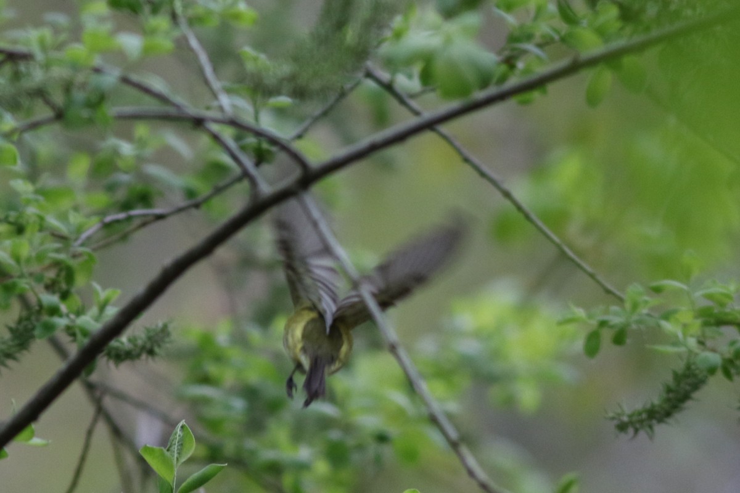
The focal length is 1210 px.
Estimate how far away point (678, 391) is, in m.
0.47
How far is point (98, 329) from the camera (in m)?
0.50
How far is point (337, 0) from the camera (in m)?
0.51
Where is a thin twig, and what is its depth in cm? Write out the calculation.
Pixel: (495, 185)
Opposite edges: (366, 67), (621, 300)
Span in pixels = sqrt((621 - 366)**2 + (300 - 67)**2) = 345 px
Real span ~ 15.1 cm
Distance = focal length * real span / span in pixels = 1210 * 15.1 / 345 = 53.0 cm
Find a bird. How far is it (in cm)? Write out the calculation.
Pixel: (346, 312)
Opposite edges: (282, 341), (459, 218)
Span in pixels = sqrt((459 - 282)**2 + (341 - 218)**2) = 216 px
Real span ~ 9.0 cm
Distance = focal length * real span / span in pixels = 1210 * 9.0 / 216 = 50.4 cm
